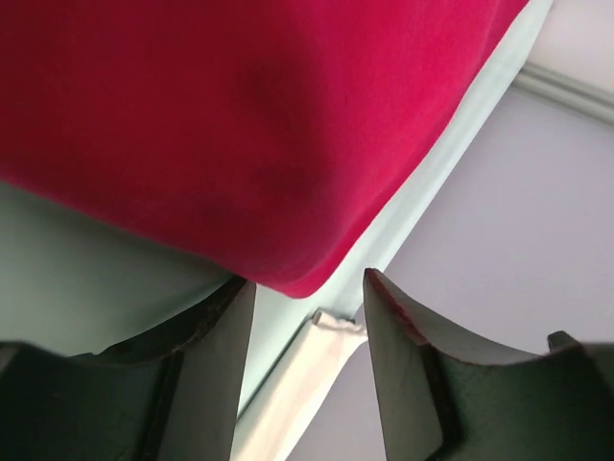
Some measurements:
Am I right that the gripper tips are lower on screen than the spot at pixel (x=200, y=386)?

No.

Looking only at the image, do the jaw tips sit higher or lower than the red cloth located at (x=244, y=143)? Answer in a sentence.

The jaw tips are lower in the image.

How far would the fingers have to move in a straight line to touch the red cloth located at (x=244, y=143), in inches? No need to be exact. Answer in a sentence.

The red cloth located at (x=244, y=143) sits 3 in from the gripper's fingertips.

